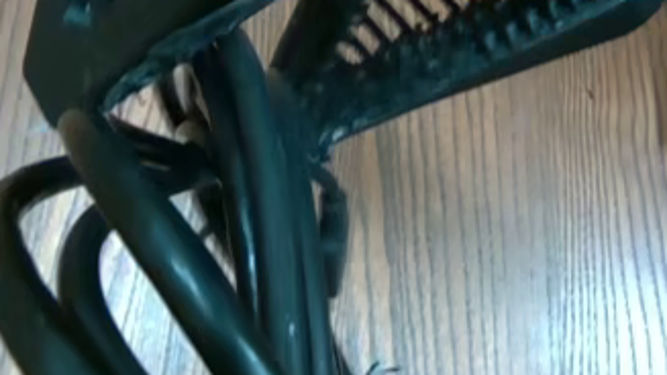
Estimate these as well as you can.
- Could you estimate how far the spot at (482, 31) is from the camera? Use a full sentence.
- The spot at (482, 31) lies at roughly 0.115 m from the camera.
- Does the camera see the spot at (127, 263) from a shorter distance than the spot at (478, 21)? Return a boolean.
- False
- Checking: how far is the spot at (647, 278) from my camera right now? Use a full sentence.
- The camera is separated from the spot at (647, 278) by 0.379 m.
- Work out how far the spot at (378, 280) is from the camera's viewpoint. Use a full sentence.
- In camera coordinates, the spot at (378, 280) has a depth of 0.359 m.
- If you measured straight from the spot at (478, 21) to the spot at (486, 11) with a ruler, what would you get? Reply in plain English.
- Straight-line distance, the spot at (478, 21) to the spot at (486, 11): 0.002 m.
